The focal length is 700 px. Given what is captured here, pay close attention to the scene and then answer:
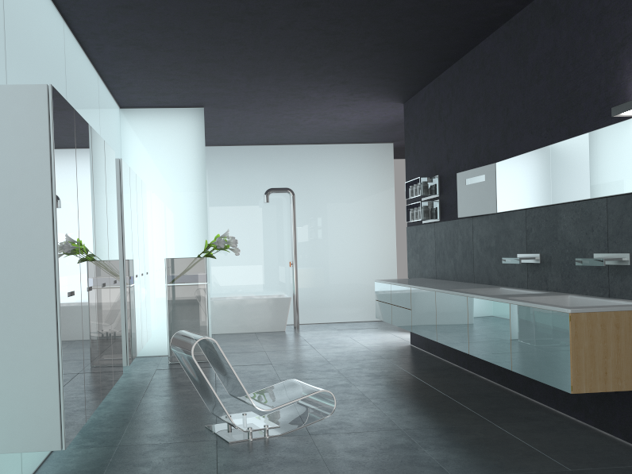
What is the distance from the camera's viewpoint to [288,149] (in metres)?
14.8

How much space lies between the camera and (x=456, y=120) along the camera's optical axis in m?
8.86

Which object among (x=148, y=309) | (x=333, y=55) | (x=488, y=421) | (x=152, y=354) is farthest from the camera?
(x=152, y=354)

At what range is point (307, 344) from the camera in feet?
37.5

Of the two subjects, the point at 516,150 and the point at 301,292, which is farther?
the point at 301,292

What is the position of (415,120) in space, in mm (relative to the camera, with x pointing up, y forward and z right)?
(1724, 10596, 1470)

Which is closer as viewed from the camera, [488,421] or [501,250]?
[488,421]

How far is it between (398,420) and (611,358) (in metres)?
2.10

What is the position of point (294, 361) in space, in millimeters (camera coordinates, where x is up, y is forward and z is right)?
(-1732, 9709, -304)

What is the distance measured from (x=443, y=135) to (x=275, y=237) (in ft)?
19.9

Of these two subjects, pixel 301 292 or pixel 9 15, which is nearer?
pixel 9 15

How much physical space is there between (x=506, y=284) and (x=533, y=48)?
7.70 ft

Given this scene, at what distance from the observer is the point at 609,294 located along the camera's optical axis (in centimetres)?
554

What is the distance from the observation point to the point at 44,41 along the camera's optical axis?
5.81m

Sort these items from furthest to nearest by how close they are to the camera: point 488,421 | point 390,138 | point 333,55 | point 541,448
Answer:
1. point 390,138
2. point 333,55
3. point 488,421
4. point 541,448

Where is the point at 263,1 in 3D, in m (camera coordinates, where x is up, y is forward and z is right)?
(2.12, 6.42, -0.47)

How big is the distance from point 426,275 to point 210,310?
10.8 feet

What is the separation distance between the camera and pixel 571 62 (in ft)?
20.0

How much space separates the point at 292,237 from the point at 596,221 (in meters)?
8.74

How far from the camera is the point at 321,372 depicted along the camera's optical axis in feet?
28.7

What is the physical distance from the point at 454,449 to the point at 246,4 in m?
4.25

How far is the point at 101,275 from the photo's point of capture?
576 centimetres

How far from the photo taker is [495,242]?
771 cm
